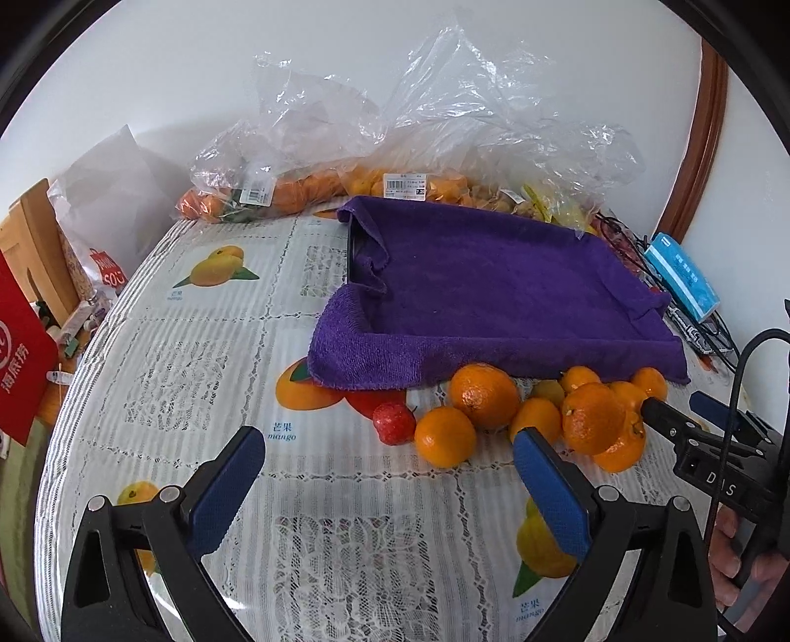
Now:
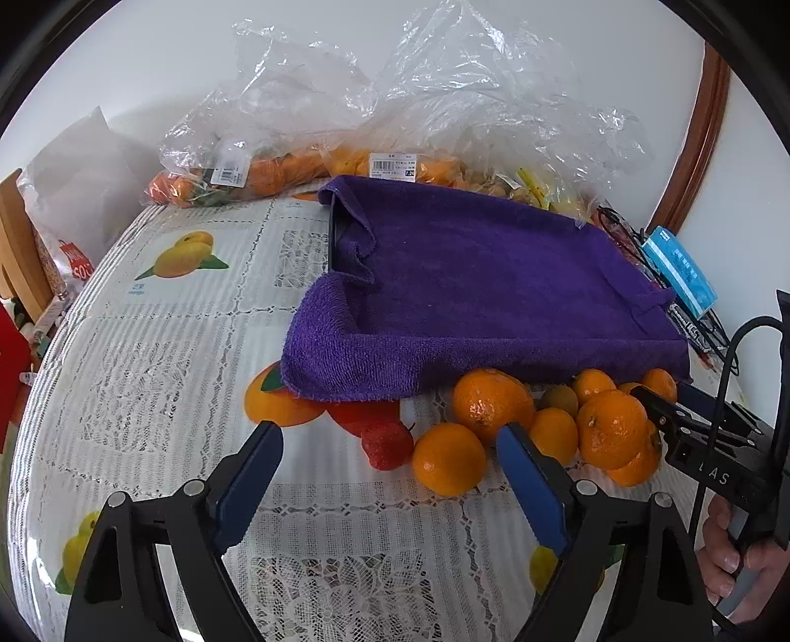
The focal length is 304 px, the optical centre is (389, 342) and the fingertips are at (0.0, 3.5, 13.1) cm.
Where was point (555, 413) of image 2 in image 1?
[540, 402]
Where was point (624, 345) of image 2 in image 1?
[616, 345]
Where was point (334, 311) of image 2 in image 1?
[352, 315]
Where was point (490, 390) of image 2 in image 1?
[479, 379]
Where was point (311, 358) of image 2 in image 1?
[332, 353]
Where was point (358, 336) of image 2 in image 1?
[371, 335]
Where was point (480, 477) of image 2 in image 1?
[471, 453]
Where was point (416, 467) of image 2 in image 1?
[418, 444]
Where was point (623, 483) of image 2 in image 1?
[609, 469]
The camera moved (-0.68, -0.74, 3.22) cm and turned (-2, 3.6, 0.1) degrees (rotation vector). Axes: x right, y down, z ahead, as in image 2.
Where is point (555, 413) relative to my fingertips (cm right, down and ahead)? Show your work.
Match in image 1: (540, 402)
Lens distortion: too large to triangulate
Depth by eye ≈ 13.5 cm
Right of the camera ≈ 8.4 cm
Down from the camera ≈ 3.6 cm
Offset = (right, down, depth) − fingertips = (8.4, 3.6, 13.5) − (0.0, 3.5, 13.1) = (8.4, 0.1, 0.4) cm
Between the fingers? no
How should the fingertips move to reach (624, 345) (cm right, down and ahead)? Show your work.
Match in image 1: (616, 345)
Lens distortion: too large to triangulate
Depth by eye ≈ 16.8 cm
Right of the camera ≈ 16.6 cm
Down from the camera ≈ 0.2 cm
Offset = (right, down, depth) − fingertips = (16.6, 0.2, 16.8) − (0.0, 3.5, 13.1) = (16.6, -3.3, 3.7) cm
Between the fingers? no
